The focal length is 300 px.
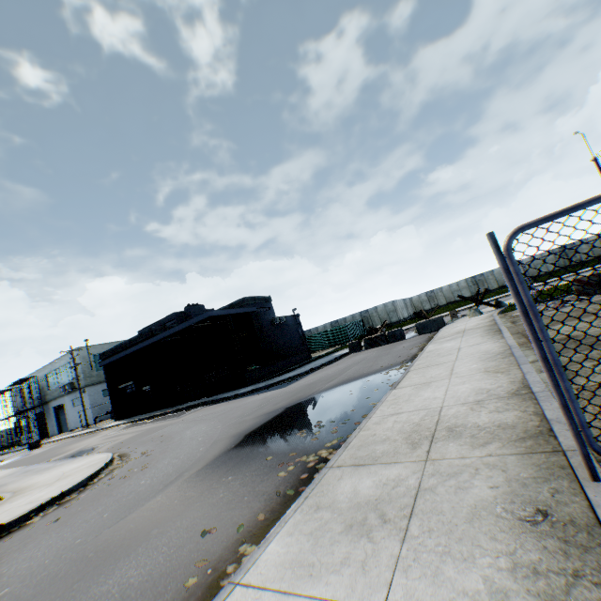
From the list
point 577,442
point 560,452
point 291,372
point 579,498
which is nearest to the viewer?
point 579,498

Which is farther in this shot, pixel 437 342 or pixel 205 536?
pixel 437 342

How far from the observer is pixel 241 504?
14.6 feet

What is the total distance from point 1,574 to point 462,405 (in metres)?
7.85

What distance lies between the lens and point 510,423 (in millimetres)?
3863

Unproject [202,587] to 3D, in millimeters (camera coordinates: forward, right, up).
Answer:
(2990, -976, -2855)

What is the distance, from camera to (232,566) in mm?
3141

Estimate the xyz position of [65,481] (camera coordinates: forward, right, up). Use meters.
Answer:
(9.23, -7.23, -5.56)

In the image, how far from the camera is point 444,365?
8234mm

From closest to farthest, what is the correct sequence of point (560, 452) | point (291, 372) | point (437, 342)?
1. point (560, 452)
2. point (437, 342)
3. point (291, 372)

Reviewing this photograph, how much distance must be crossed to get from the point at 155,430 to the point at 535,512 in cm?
1717

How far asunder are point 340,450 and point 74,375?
154ft

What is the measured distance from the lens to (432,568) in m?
2.13

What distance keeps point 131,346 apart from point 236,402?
688 inches

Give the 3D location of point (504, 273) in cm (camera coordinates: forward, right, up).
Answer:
(269, 183, 24)

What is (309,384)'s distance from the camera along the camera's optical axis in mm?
14336

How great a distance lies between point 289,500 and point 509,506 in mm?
2702

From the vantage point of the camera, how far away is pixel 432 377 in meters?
7.45

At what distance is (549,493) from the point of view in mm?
2473

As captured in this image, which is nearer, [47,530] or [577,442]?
[577,442]

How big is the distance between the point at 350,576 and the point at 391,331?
66.0ft

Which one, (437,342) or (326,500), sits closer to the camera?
(326,500)

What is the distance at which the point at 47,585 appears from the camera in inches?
156
